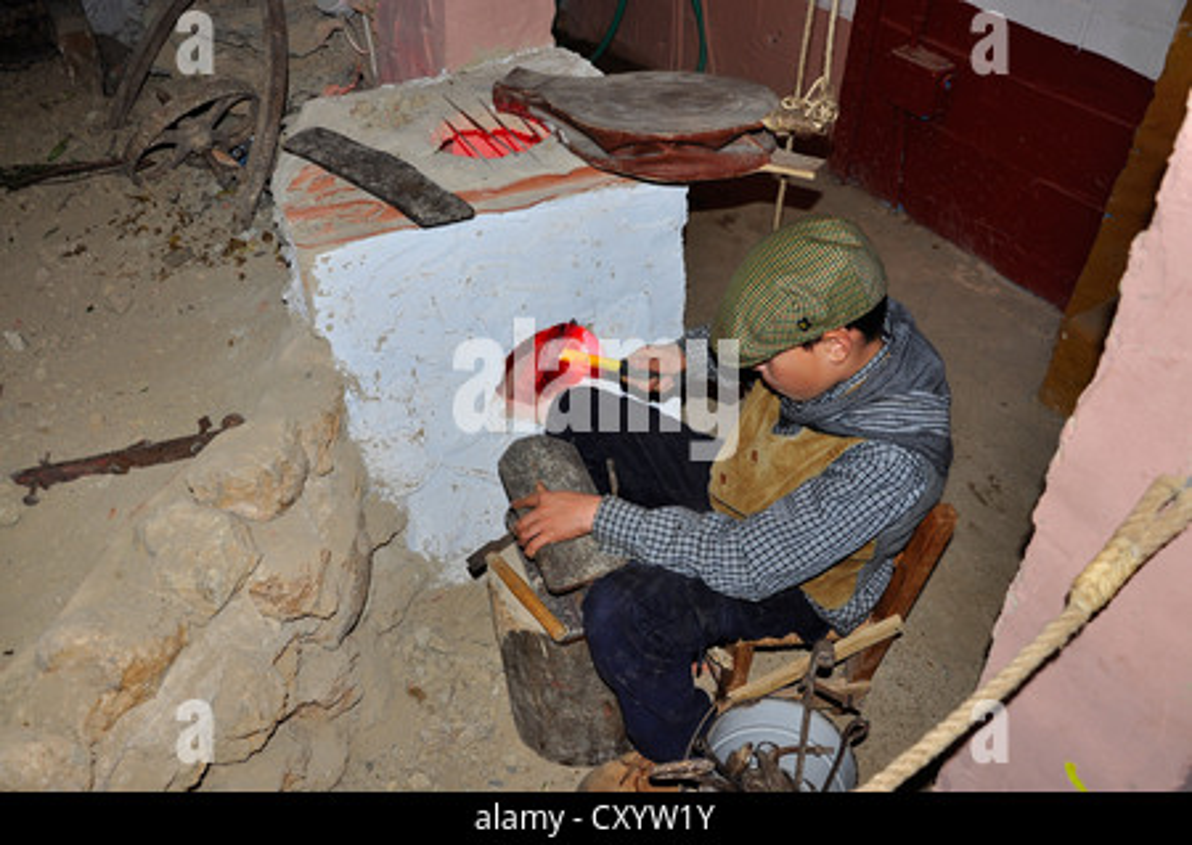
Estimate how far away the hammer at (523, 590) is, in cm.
254.5
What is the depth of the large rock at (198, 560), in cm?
226.4
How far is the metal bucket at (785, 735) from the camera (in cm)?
250.6
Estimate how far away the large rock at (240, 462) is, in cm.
241.6
